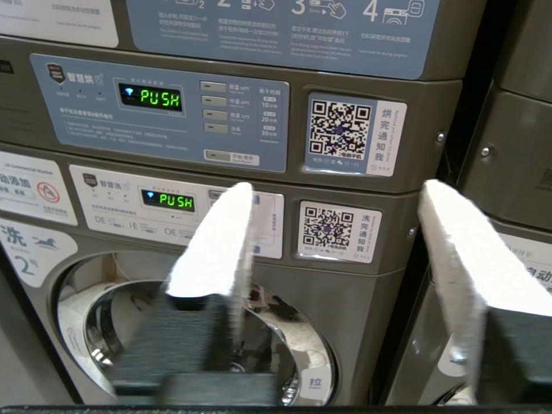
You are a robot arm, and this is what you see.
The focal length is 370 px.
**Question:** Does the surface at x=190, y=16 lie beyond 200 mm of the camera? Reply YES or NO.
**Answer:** YES.

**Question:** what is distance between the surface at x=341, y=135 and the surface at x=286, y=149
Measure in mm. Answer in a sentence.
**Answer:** It comes to 61 mm.

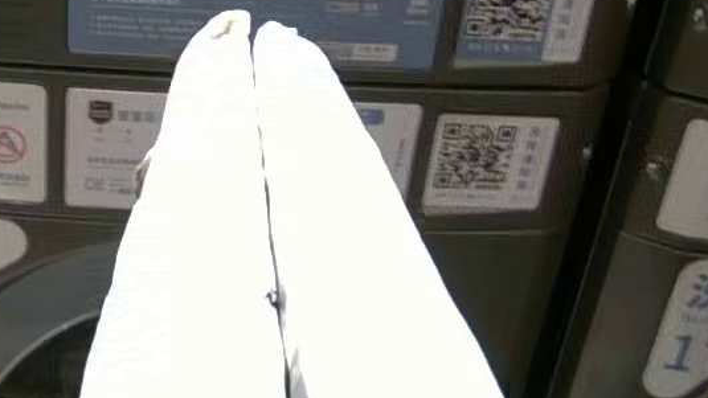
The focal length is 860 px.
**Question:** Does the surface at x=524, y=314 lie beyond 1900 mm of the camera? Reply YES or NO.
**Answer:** NO.

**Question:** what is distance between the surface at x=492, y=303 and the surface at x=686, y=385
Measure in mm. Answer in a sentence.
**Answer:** It comes to 195 mm.

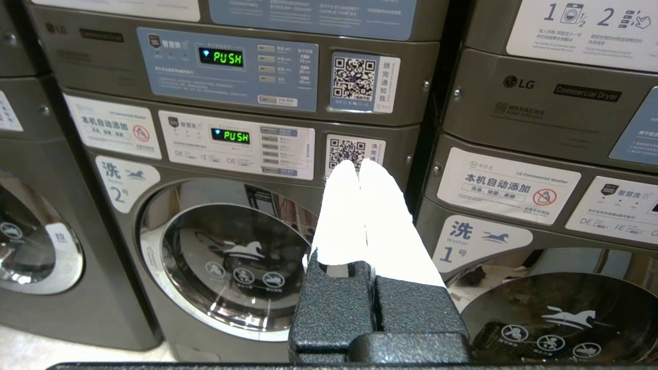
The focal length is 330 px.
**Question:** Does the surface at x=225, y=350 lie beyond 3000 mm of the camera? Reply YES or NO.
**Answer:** NO.

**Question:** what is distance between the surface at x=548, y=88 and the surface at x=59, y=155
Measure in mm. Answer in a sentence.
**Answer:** It comes to 925 mm.

